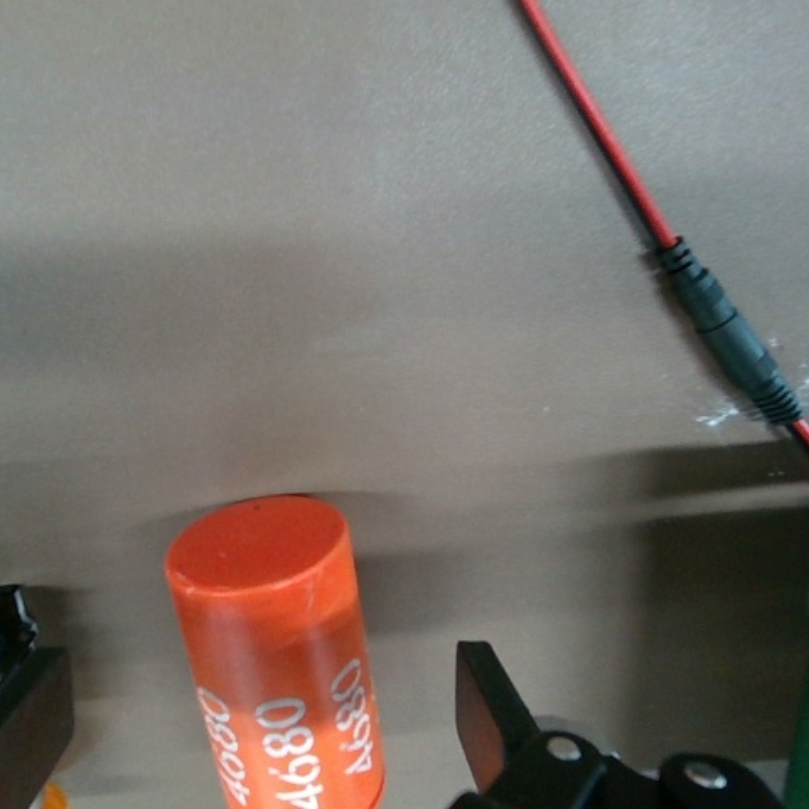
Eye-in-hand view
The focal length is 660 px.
Query: Turned a quarter turn clockwise, would the orange cylinder seen at <270, 659> sit above the black plug seen at <725, 329> in the picture?
Result: Yes
Query: If this photo were rotated 180 degrees, which would then sit nearer the bottom edge, the black plug seen at <725, 329> or the orange cylinder seen at <270, 659>?
Result: The black plug
Query: After flipping this image so top swaps with bottom, is the orange cylinder seen at <270, 659> on the right or left?
Result: Left
Query: If objects in the photo were listed from top to bottom, which of the black plug seen at <725, 329> or the orange cylinder seen at <270, 659> would come later?
Result: The orange cylinder
Query: Would a rule saying the gripper must be to the left of the black plug seen at <725, 329>, in the camera's view, be satisfied?
Result: Yes
